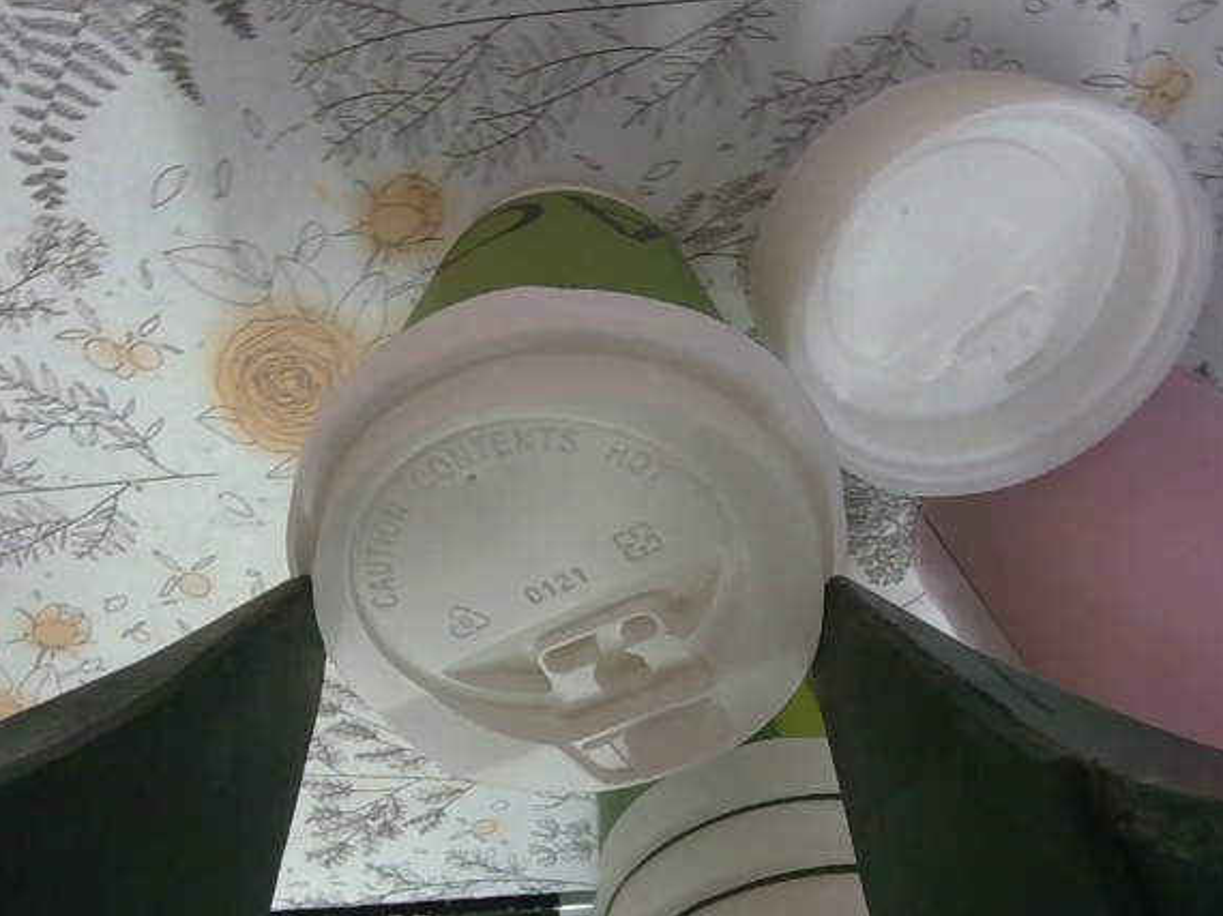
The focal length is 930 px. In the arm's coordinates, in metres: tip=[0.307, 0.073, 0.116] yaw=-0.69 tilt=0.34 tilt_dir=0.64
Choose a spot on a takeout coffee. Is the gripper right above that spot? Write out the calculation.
Takeout coffee: at (567, 258)
Where the gripper would land: (565, 596)
Error right in the picture ≈ 0.004 m
Error up in the picture ≈ 0.042 m
Picture right, in the arm's axes = (cos(yaw), sin(yaw)) = (cos(-0.69), sin(-0.69)) = (0.771, -0.637)
Picture up, in the arm's axes = (-sin(yaw), cos(yaw)) = (0.637, 0.771)
Move = error right × picture right + error up × picture up = 0.004 × (0.771, -0.637) + 0.042 × (0.637, 0.771) = (0.030, 0.030) m
Goal = tip + move = (0.307, 0.073) + (0.030, 0.030) = (0.337, 0.103) m
Length of the move = √(0.030² + 0.030²) = 0.042 m
Lined up (within 0.02 m)? 0.042 ≥ 0.02, so no
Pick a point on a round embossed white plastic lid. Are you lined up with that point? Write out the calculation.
Round embossed white plastic lid: at (509, 515)
Where the gripper would land: (565, 596)
Error right in the picture ≈ -0.009 m
Error up in the picture ≈ 0.021 m
Picture right, in the arm's axes = (cos(yaw), sin(yaw)) = (cos(-0.69), sin(-0.69)) = (0.771, -0.637)
Picture up, in the arm's axes = (-sin(yaw), cos(yaw)) = (0.637, 0.771)
Move = error right × picture right + error up × picture up = -0.009 × (0.771, -0.637) + 0.021 × (0.637, 0.771) = (0.006, 0.022) m
Goal = tip + move = (0.307, 0.073) + (0.006, 0.022) = (0.313, 0.095) m
Length of the move = √(0.006² + 0.022²) = 0.023 m
Lined up (within 0.02 m)? 0.023 ≥ 0.02, so no
